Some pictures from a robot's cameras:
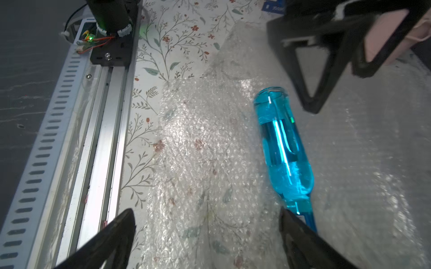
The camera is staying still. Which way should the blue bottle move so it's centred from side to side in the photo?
left

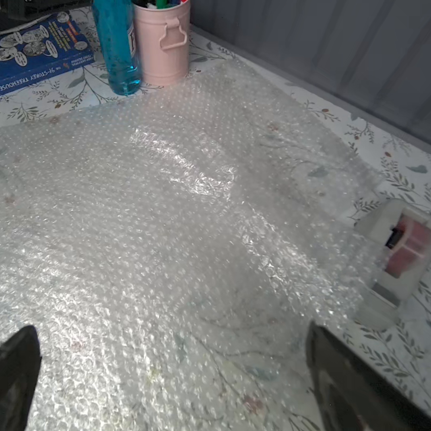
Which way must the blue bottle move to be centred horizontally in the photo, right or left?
right

